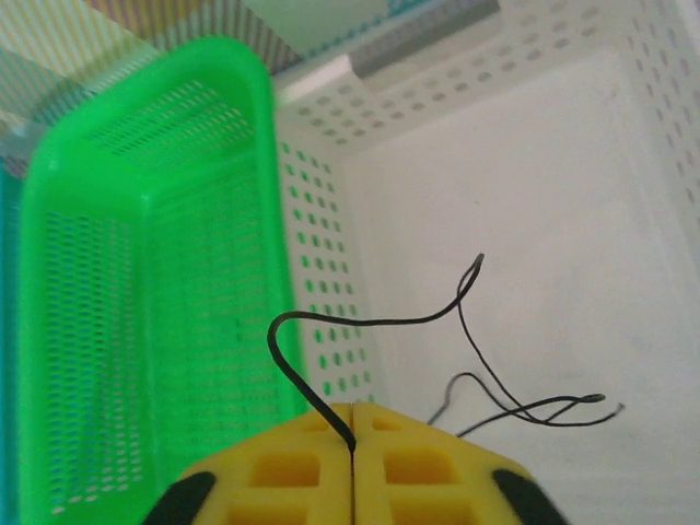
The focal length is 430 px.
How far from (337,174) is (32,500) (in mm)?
335

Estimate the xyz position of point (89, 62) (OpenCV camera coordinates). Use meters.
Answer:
(-0.213, -0.168, 0.355)

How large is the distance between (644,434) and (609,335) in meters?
0.053

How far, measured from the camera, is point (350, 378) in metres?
0.263

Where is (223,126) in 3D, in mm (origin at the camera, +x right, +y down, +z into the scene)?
(-98, -111, 346)

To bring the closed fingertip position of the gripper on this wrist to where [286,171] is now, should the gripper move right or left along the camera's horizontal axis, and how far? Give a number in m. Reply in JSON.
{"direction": "left", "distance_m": 0.037}

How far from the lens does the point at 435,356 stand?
28.0 centimetres

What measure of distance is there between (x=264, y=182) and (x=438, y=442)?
0.194 metres

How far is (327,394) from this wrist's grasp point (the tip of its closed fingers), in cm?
15.1

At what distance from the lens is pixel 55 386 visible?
347mm

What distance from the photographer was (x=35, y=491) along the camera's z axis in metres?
0.323

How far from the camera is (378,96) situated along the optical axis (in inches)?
10.45

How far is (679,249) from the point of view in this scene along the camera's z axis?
224 millimetres

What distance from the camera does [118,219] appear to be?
1.343ft

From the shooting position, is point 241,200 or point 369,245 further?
point 241,200

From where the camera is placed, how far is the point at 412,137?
302 mm

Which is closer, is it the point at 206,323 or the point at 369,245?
the point at 369,245

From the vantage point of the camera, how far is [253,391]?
345 mm

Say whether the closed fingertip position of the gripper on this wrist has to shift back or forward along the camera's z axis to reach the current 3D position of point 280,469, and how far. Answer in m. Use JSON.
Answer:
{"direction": "back", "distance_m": 0.020}

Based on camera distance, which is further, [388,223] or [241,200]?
[241,200]

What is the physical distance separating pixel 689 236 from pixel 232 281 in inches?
12.28

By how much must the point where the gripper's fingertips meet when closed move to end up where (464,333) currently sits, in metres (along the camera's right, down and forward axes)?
(0.074, 0.009, 0.180)

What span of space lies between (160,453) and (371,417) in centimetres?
37.8

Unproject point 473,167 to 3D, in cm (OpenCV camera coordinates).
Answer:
(8.4, -6.3, 28.1)

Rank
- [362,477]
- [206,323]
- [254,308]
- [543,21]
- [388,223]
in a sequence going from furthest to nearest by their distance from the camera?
[206,323]
[254,308]
[388,223]
[543,21]
[362,477]

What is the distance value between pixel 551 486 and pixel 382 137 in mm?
244

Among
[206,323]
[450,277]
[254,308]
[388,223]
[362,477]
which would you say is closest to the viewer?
[362,477]
